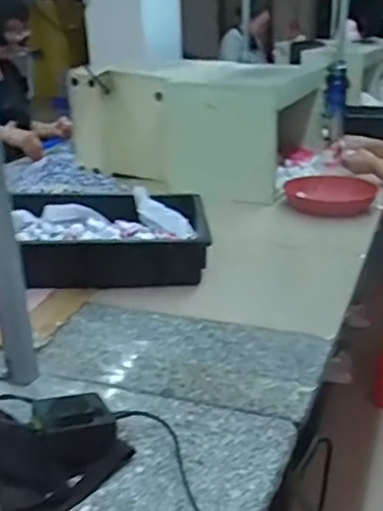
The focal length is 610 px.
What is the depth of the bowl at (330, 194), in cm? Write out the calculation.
Edge pixels: (284, 194), (377, 194)
Actual size ≈ 24.1 cm
Apparent size = 377 − 284 = 93 px
Depth = focal length × actual size ÷ apparent size = 610 × 24.1 ÷ 93 = 158.1 cm
